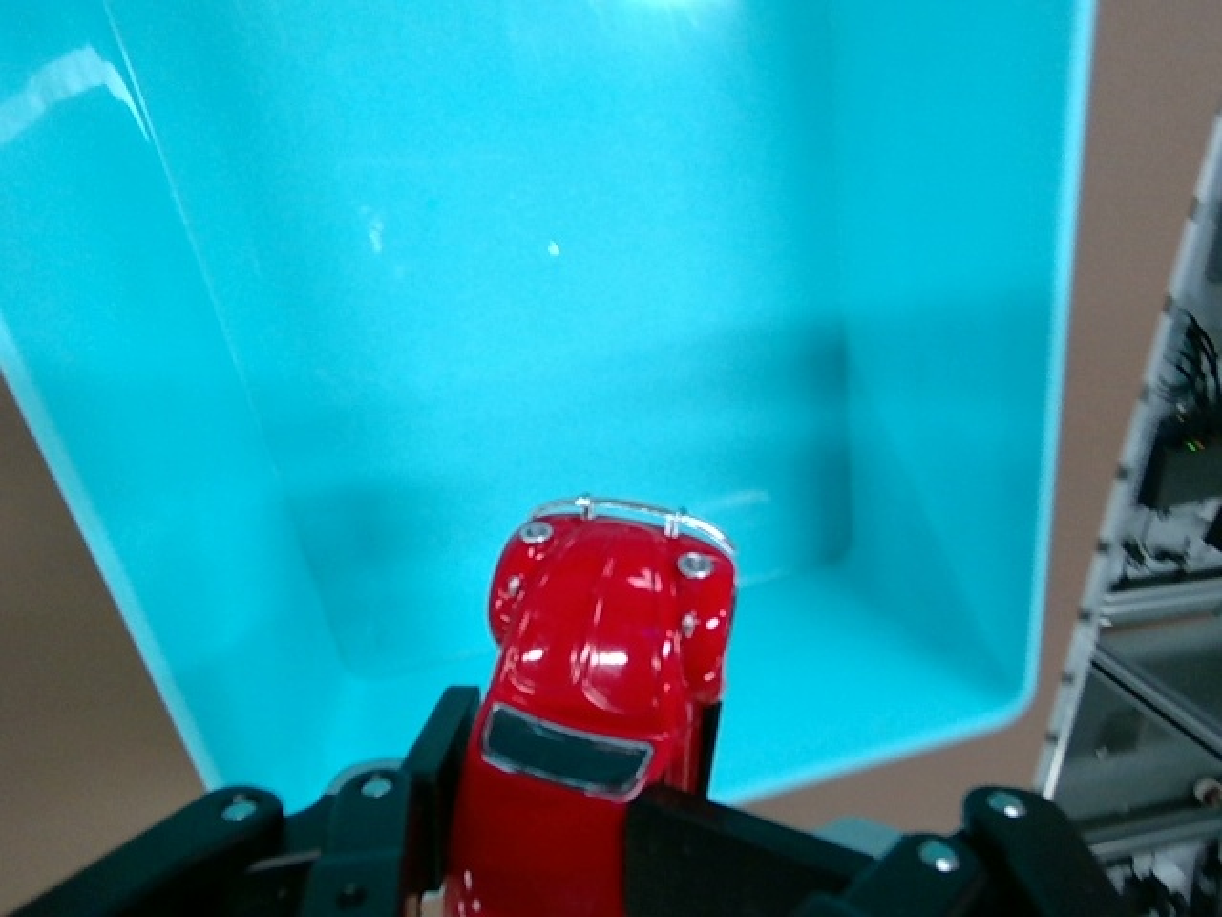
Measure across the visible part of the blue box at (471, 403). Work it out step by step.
True size ≈ 26.3 cm
Edge pixels: (20, 403), (1058, 403)
Size in the image = 1058 - 20 = 1038 px
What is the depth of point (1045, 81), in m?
0.196
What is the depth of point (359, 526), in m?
0.277
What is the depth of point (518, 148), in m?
0.246
